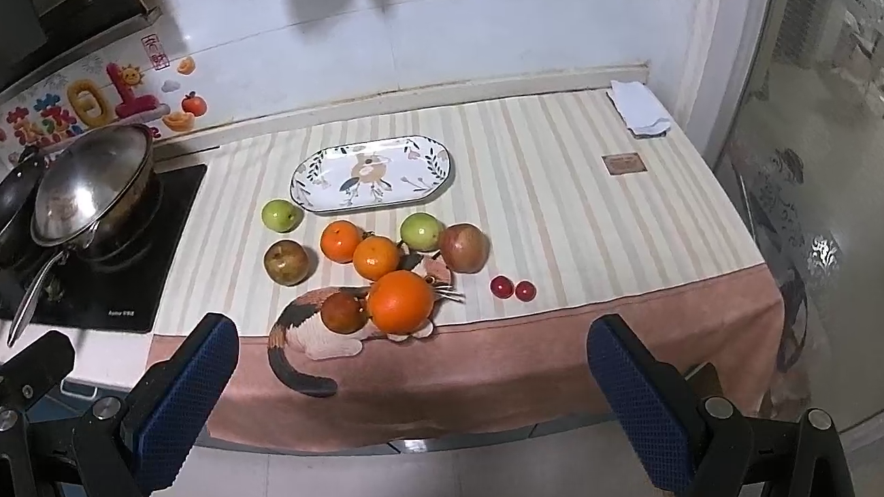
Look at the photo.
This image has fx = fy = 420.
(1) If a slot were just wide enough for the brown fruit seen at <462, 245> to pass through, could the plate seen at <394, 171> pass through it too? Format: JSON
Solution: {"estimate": "no"}
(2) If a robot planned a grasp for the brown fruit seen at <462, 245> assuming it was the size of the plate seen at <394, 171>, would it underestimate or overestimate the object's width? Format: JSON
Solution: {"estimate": "overestimate"}
